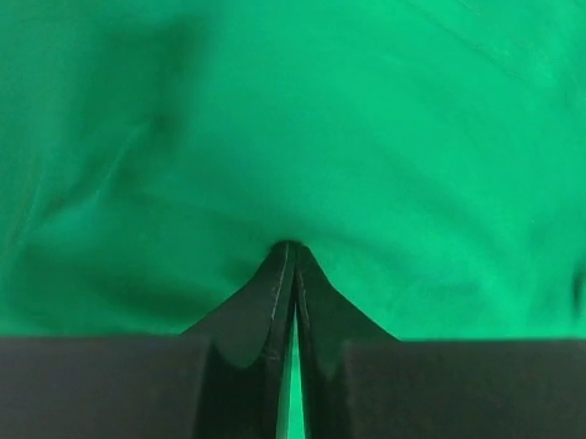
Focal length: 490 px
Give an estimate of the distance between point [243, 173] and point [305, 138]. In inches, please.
about 0.9 in
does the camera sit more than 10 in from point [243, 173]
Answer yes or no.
no
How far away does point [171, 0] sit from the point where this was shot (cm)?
about 12.1 cm
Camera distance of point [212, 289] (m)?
about 0.162 m
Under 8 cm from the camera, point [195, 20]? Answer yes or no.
no
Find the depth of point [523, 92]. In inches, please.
about 6.0 in
